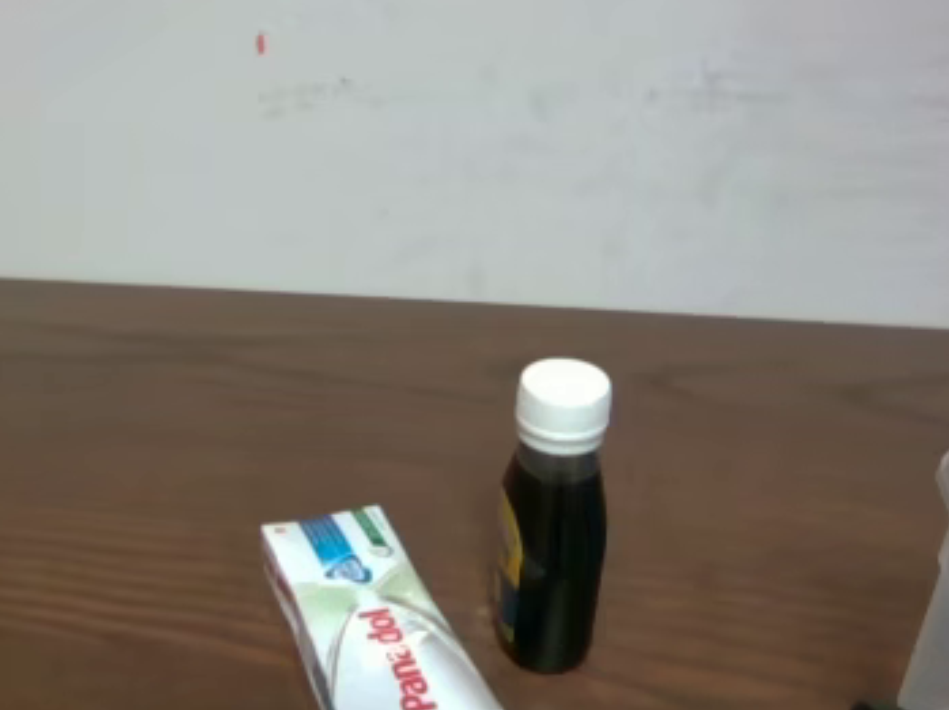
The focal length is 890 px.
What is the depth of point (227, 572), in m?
0.37
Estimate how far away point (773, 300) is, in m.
0.57
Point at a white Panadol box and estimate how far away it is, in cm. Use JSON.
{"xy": [403, 697], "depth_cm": 27.6}
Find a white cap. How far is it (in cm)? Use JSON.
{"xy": [566, 387], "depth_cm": 27.6}
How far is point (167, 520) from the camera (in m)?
0.40
